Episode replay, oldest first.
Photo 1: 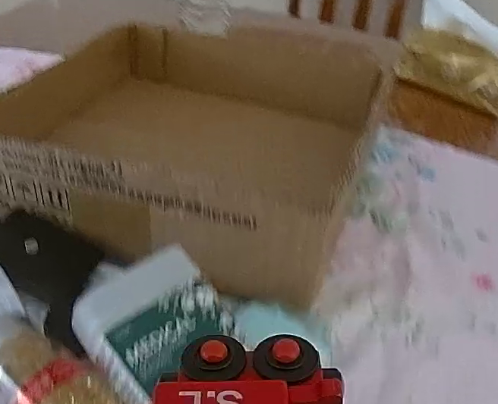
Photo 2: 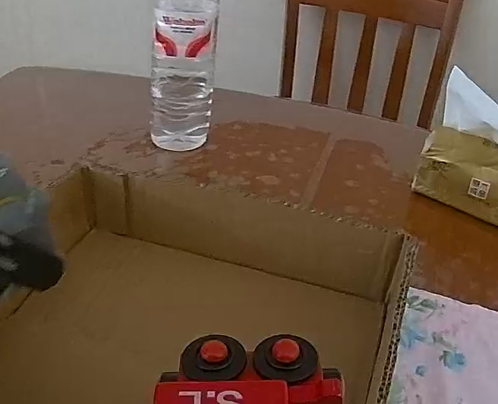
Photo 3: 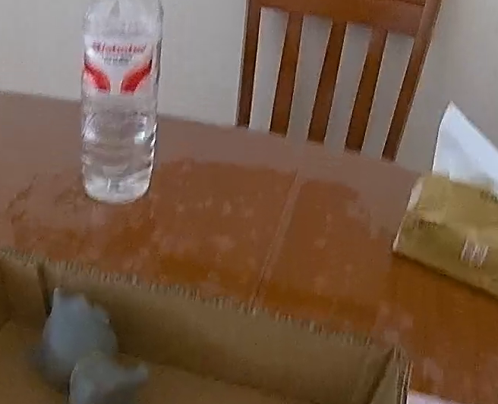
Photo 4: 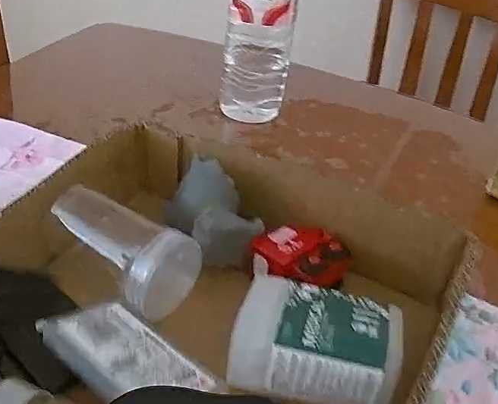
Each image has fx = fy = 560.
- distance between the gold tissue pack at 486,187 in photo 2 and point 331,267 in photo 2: 20 cm
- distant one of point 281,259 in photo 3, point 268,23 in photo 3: point 268,23 in photo 3
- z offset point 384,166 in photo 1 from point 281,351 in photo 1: 33 cm
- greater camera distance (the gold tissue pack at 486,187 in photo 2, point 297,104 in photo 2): point 297,104 in photo 2
